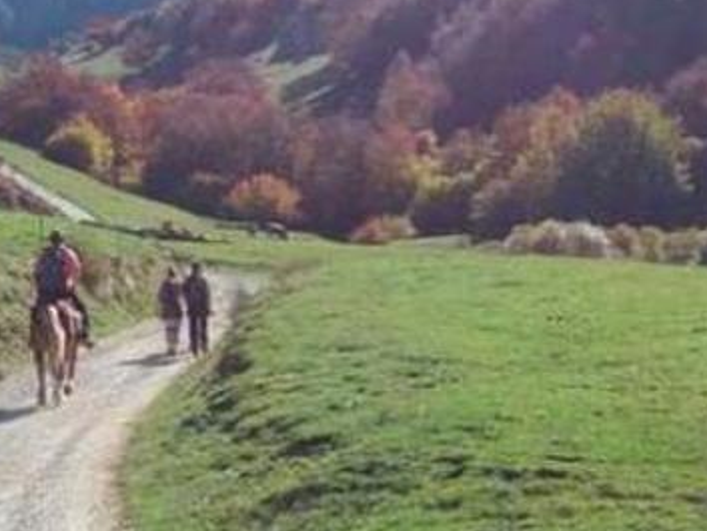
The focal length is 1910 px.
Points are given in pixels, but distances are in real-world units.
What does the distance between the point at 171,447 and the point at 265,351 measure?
23.1ft

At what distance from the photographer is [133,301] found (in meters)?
53.0

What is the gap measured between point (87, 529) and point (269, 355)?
39.8 feet

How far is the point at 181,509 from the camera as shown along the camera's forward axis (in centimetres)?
2189

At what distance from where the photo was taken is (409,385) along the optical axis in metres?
27.9

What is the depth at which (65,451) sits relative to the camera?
27334mm

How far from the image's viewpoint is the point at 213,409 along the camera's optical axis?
1141 inches

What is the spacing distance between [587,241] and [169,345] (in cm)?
3921

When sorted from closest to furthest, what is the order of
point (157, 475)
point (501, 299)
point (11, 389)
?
point (157, 475) → point (11, 389) → point (501, 299)

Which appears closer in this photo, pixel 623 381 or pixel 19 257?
pixel 623 381

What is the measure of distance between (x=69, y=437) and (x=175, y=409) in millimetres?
2656

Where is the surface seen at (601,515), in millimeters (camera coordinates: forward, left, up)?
(18823, -2331, -2395)

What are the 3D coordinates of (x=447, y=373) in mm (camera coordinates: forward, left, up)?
(29025, -1364, -1614)

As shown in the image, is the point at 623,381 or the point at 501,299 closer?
the point at 623,381

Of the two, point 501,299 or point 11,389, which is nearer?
point 11,389

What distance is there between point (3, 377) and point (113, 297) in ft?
48.7

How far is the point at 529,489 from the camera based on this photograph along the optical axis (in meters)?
20.1

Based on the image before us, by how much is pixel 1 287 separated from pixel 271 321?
7433 millimetres

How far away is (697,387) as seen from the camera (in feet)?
89.9

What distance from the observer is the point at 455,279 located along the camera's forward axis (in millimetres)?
47594

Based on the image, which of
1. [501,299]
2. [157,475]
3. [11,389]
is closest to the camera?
[157,475]

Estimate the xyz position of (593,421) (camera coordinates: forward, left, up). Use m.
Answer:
(24.12, -2.89, -1.92)

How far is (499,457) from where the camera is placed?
71.1ft
